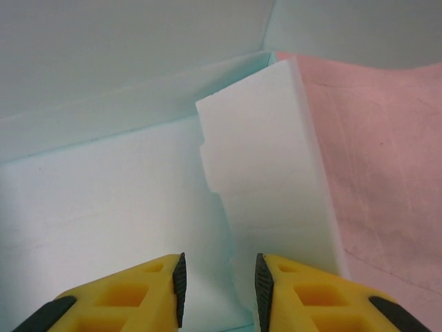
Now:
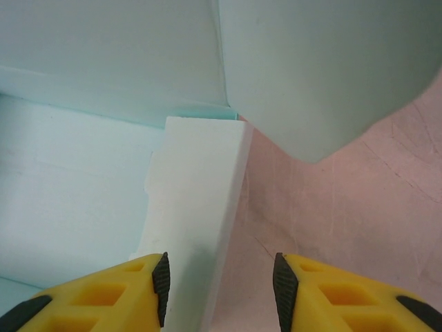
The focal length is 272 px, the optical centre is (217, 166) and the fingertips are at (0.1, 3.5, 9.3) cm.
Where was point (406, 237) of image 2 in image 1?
out of view
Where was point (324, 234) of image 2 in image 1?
[402, 213]
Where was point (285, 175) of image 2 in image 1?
[342, 161]
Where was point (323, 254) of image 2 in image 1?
[408, 236]
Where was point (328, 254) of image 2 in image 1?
[413, 234]
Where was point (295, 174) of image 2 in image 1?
[352, 157]
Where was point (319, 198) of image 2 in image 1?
[386, 175]
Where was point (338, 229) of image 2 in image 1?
[417, 204]
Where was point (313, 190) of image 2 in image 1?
[377, 169]
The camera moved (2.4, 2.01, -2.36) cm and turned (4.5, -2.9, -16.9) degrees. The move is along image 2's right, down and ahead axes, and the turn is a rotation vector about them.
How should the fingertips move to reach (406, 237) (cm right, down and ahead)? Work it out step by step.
In image 1: out of view, so can't triangulate
Depth ≈ 13.4 cm
Right of the camera = (x - centre x) * depth / focal length = (406 - 217) * 13.4 / 272 = 9.3 cm
Down from the camera = (y - centre y) * depth / focal length = (237 - 166) * 13.4 / 272 = 3.5 cm
Offset = (right, down, depth) - fingertips = (9.3, 3.5, 13.4) - (0.1, 3.5, 9.3) = (9.2, 0.0, 4.1) cm
Between the fingers? no
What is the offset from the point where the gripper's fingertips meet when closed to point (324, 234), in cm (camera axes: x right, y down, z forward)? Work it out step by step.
In image 1: (402, 213)
Lens distortion: small
Without the rotation = (402, 213) rotated by (-4.5, 2.9, 16.9) degrees = (401, 295)
Shift in x = 401 - 324 = 77 px
Pixels from centre = 401 - 217 = 184 px
Depth = (focal length * move right - pixels from centre * move ahead) / shift = (272 * 2.4 - 184 * (-2.36)) / 77 = (652.8 - (-434.24)) / 77 = 1087.04 / 77 = 14.1 cm
Right of the camera = (x - centre x) * depth / focal length = (324 - 217) * 14.1 / 272 = 5.5 cm
Down from the camera = (y - centre y) * depth / focal length = (234 - 166) * 14.1 / 272 = 3.5 cm
Offset = (right, down, depth) - fingertips = (5.5, 3.5, 14.1) - (0.1, 3.5, 9.3) = (5.4, 0.0, 4.8) cm
Between the fingers? no
